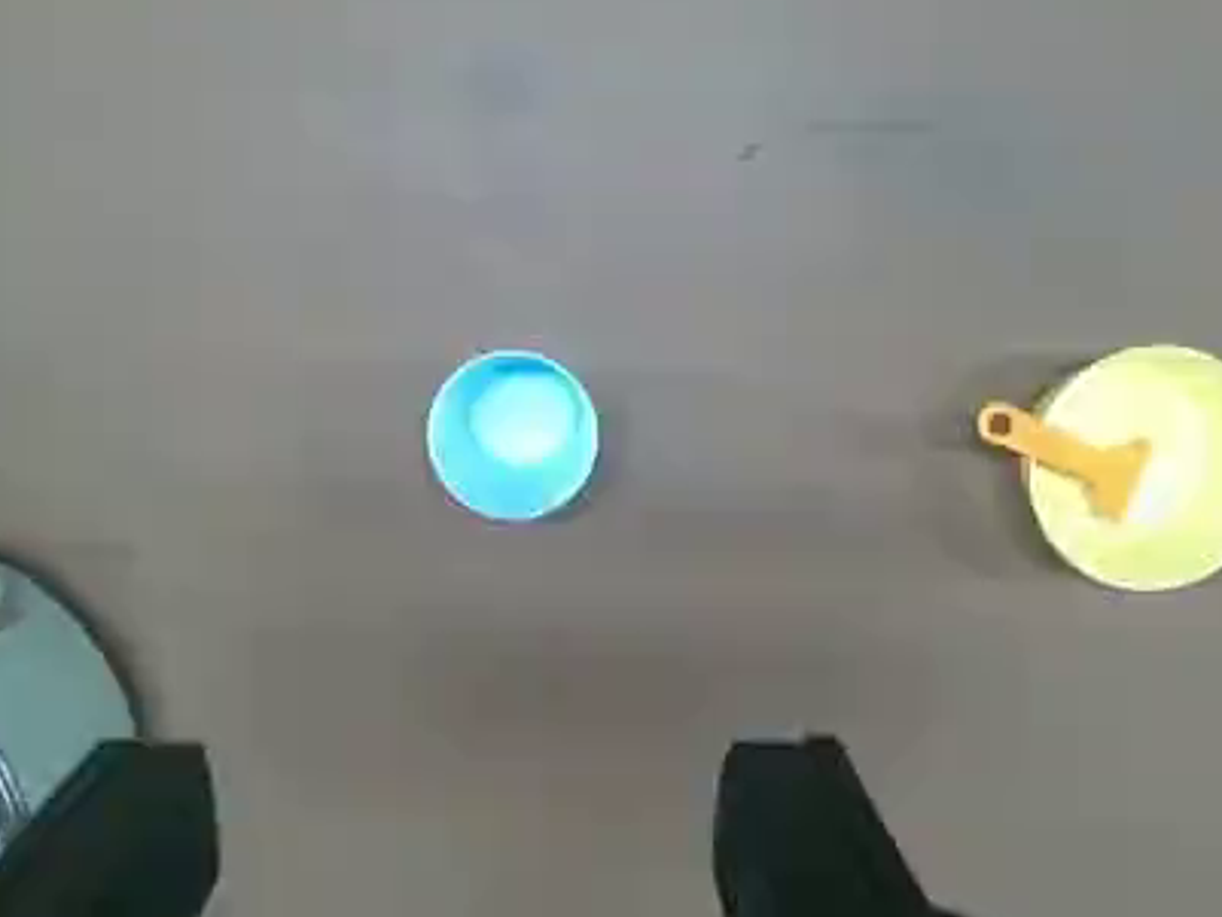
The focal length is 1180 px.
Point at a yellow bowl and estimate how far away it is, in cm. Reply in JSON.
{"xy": [1202, 504], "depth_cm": 59.0}
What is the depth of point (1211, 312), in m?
0.59
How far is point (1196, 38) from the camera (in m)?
0.58
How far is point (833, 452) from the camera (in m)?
0.61
